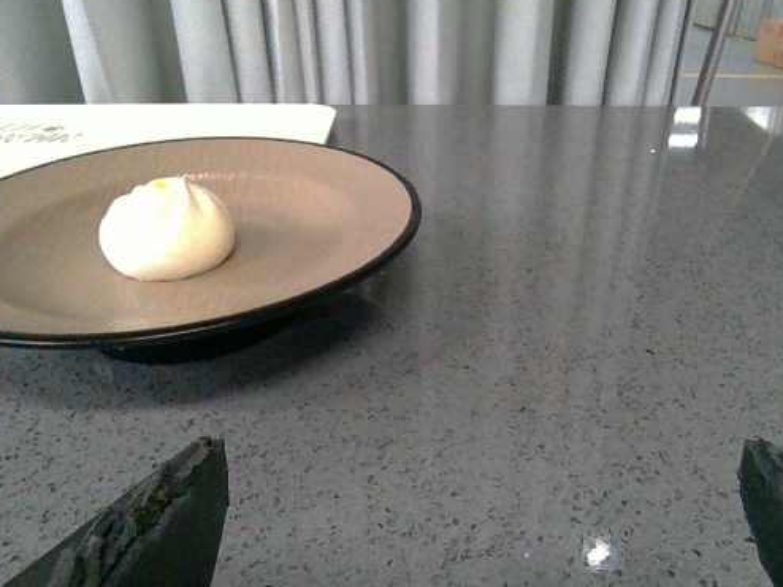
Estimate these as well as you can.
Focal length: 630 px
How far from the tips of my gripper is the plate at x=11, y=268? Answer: About 264mm from the plate at x=11, y=268.
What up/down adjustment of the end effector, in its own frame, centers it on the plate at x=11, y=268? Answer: Move 52mm down.
